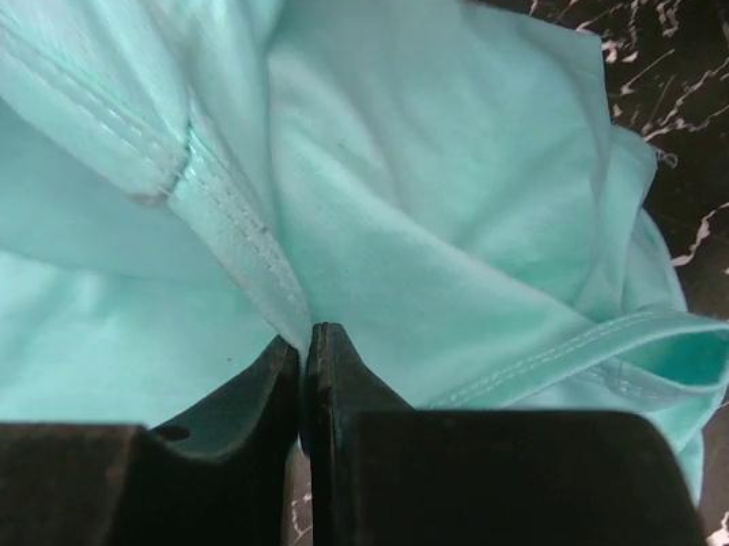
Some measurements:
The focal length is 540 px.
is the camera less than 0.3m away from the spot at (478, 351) Yes.
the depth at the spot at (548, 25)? The spot at (548, 25) appears at a camera distance of 0.250m.
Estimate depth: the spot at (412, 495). The range from the camera to the spot at (412, 495) is 0.037m.
